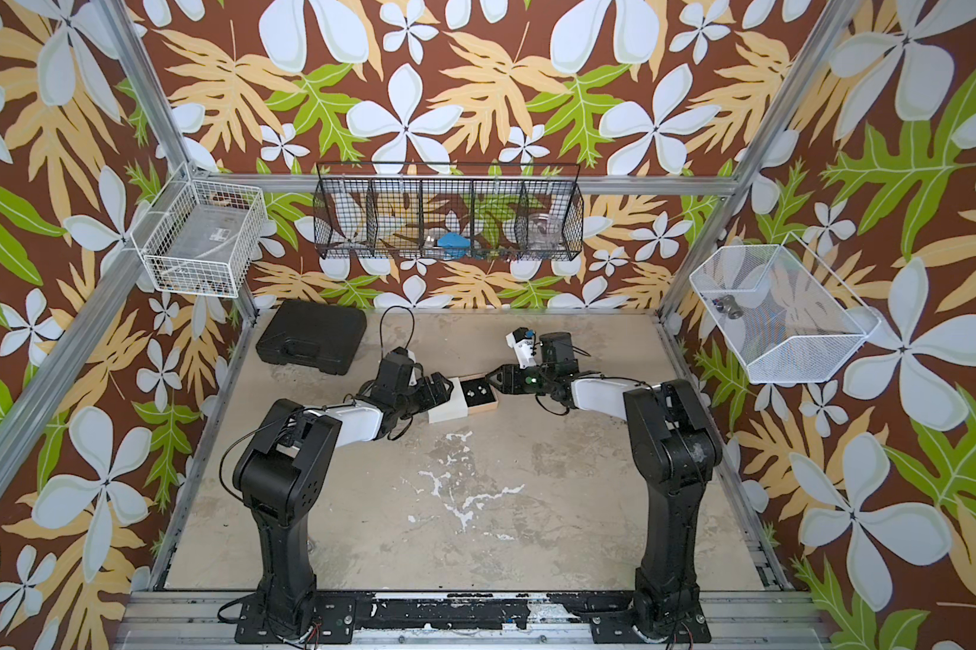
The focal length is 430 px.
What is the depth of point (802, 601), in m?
0.788
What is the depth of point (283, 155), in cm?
91.9
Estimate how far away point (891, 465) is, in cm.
63.4
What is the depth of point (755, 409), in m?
0.916
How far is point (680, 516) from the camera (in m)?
0.597
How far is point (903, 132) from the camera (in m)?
0.621
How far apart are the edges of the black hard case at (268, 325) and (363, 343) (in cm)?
24.9
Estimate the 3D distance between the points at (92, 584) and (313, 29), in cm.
98.0
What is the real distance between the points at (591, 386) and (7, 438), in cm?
80.6
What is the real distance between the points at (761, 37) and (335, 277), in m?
1.007
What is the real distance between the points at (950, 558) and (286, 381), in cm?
117.5
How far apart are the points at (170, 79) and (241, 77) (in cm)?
13.4
